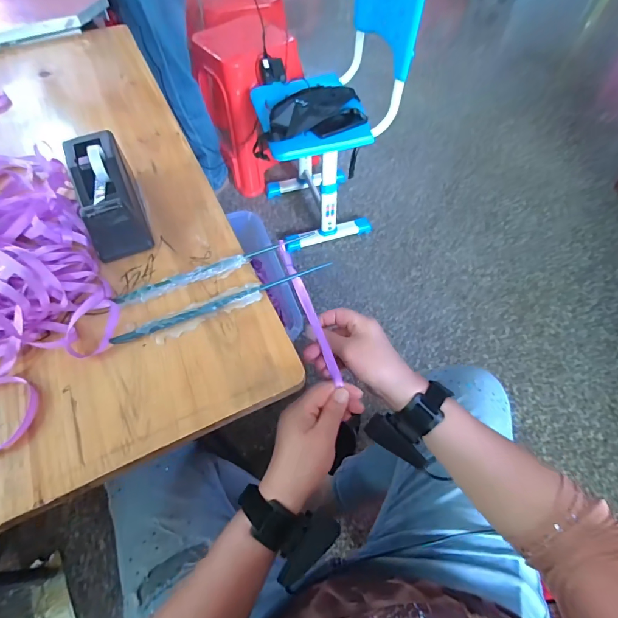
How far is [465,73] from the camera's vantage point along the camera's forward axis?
6.456 ft

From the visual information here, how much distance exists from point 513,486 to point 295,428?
0.702 feet

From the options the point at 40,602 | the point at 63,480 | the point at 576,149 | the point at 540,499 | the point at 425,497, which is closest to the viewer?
the point at 63,480

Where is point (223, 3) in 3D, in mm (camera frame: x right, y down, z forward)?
(-325, -1163, 1404)

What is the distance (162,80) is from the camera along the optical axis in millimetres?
1043

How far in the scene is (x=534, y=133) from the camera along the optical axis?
163.5cm

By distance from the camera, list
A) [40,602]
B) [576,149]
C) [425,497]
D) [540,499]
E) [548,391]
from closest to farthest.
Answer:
[540,499] < [425,497] < [40,602] < [548,391] < [576,149]

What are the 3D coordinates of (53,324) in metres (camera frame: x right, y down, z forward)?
(-0.258, 0.016, 0.373)

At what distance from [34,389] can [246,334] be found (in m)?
0.20

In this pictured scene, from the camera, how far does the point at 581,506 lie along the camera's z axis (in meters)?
0.33

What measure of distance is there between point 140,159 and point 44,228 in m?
0.19

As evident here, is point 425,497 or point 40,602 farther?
point 40,602

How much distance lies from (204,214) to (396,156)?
134.7 cm

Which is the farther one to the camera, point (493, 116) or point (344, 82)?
point (493, 116)

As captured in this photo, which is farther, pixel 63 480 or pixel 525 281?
pixel 525 281

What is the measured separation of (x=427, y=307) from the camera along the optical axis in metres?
1.21

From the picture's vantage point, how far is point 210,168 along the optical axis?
4.461ft

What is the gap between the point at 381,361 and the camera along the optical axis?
1.355ft

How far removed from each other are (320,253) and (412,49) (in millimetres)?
655

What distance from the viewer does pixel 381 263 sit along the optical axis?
131.3cm

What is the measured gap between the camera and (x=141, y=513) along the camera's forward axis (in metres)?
0.51

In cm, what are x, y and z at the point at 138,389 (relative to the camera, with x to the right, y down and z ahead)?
(-15.6, 7.4, 33.8)

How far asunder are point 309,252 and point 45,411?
1.10 meters
